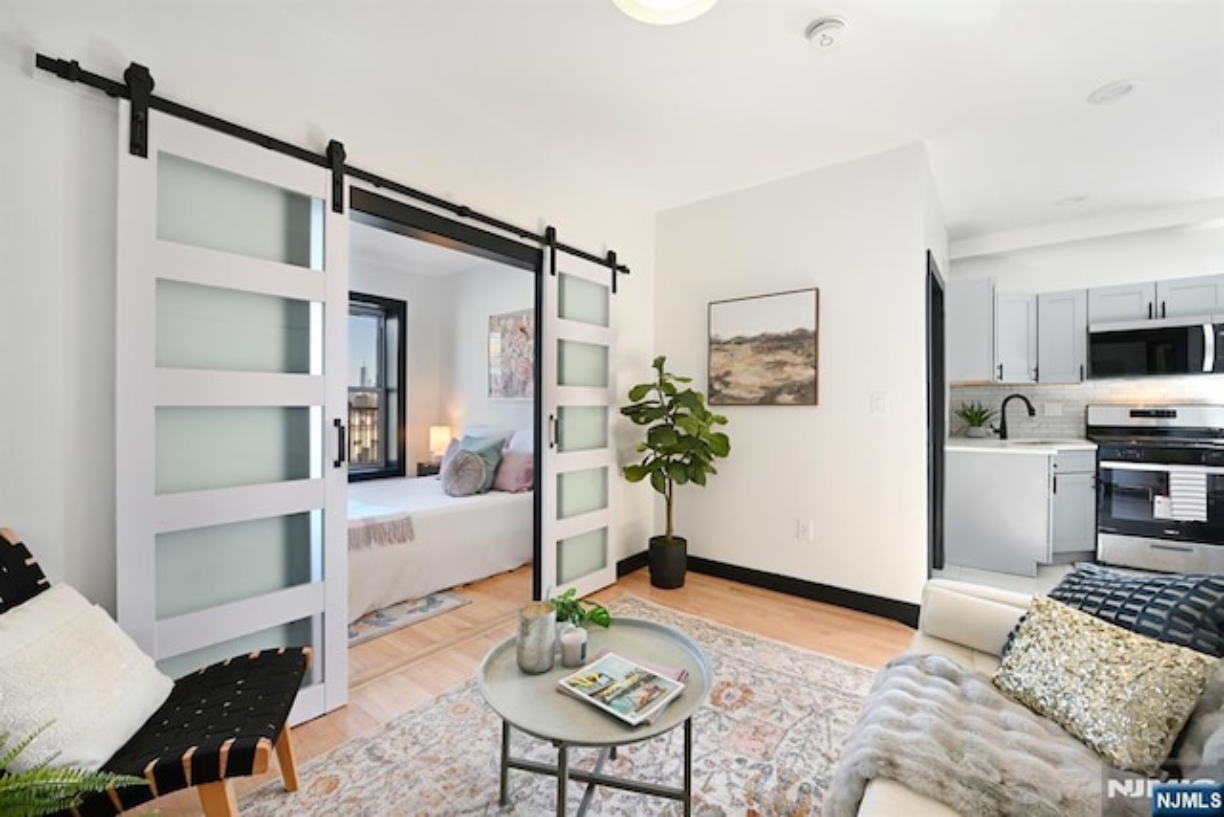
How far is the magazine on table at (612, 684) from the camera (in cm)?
143.2
